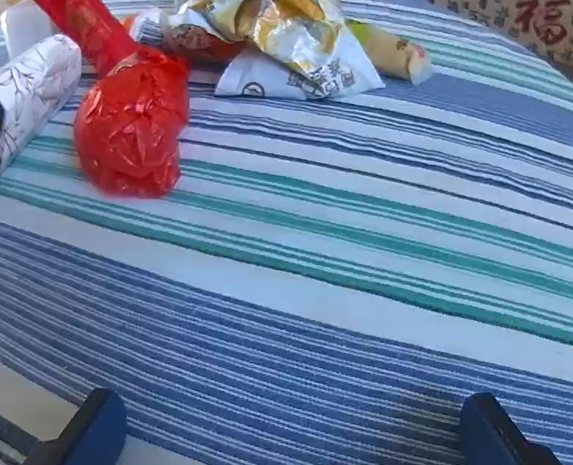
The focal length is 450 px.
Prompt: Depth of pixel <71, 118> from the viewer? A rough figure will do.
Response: 23 cm

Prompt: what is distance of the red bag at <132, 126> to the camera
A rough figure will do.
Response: 17 cm

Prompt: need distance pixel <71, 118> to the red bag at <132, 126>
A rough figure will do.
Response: 9 cm

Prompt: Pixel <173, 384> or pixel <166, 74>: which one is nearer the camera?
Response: pixel <173, 384>

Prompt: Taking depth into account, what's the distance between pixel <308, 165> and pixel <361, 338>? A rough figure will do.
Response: 9 cm

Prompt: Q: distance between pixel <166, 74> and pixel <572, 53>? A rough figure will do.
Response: 95 cm

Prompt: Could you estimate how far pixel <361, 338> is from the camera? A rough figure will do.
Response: 13 cm

